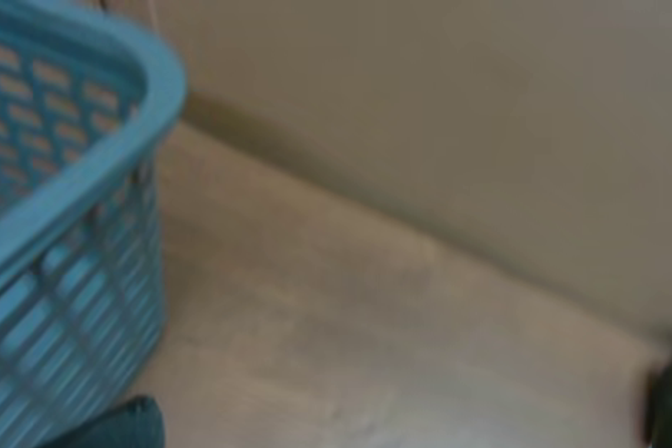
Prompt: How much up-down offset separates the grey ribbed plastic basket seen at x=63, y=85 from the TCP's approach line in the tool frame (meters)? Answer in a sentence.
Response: In end-effector coordinates, the vertical delta from the gripper's pointing axis to the grey ribbed plastic basket is 0.042 m up.

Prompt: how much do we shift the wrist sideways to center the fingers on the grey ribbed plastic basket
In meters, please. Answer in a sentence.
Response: The horizontal offset in the image from the tool tip to the grey ribbed plastic basket is 0.220 m to the left.

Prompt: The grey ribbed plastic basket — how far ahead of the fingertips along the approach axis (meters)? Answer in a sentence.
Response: Measured along the approach axis, the fingertips are short of the grey ribbed plastic basket by 0.246 m.

